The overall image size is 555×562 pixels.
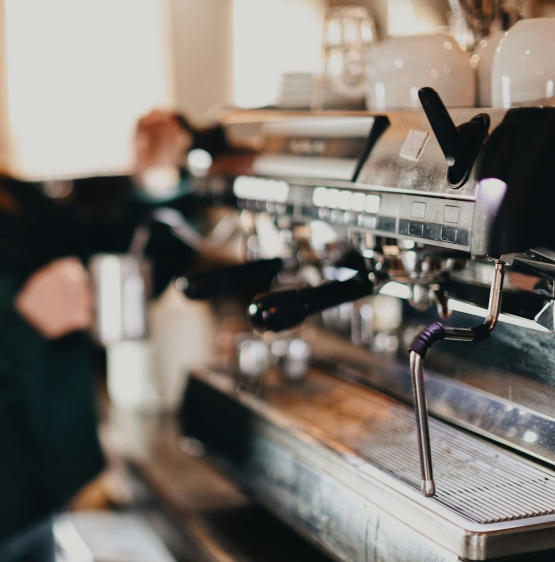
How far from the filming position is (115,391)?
75.7 inches

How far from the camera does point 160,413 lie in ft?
6.07

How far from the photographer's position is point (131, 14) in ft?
9.43

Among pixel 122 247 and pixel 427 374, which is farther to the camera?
pixel 122 247

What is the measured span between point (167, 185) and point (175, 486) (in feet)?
2.76

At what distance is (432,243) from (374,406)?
41 centimetres

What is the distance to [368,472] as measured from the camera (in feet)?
2.89

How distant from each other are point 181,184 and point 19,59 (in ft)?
3.83

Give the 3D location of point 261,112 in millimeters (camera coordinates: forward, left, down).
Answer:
(1267, 26, -275)

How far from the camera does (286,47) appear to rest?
6.78ft

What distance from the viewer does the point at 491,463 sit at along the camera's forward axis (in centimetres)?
87

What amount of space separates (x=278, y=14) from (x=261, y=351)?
3.78 feet

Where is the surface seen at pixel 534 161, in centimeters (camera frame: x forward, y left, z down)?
(67, -22, -10)

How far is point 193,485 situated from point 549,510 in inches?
30.1

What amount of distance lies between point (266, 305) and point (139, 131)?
0.90 metres

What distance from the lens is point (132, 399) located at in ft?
6.10

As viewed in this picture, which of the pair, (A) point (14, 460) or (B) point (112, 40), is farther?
(B) point (112, 40)

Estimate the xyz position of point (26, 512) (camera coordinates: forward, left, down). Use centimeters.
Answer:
(143, 46, 43)

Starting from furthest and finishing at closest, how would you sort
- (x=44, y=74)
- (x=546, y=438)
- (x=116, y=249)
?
(x=44, y=74) → (x=116, y=249) → (x=546, y=438)

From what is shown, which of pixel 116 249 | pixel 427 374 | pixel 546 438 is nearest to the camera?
pixel 546 438

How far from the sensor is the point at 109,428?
1.86 meters

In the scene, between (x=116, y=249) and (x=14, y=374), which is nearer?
(x=14, y=374)

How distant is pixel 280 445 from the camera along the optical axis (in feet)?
3.52
